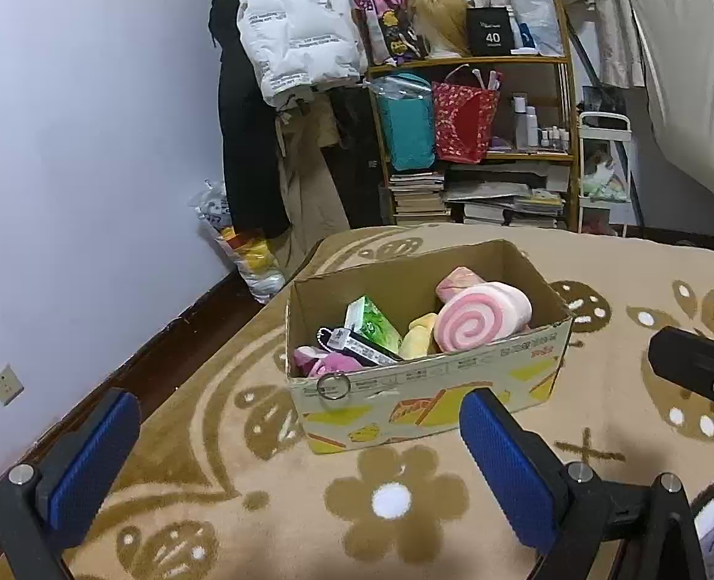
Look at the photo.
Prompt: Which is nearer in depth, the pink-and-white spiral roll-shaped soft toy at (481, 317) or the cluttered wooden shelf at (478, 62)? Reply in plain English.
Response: The pink-and-white spiral roll-shaped soft toy, it seems.

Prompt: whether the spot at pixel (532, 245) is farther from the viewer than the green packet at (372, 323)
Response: yes

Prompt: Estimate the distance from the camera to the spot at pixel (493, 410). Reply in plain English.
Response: 10.1 cm from the camera.

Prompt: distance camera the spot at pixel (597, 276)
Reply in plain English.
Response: 50.3 cm.

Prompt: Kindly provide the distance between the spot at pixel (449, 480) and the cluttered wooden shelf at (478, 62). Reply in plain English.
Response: Roughly 117.5 cm in a straight line.

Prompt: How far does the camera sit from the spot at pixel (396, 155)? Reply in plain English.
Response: It's about 121.5 cm away.

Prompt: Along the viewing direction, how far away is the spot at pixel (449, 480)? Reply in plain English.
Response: Approximately 29.6 cm.

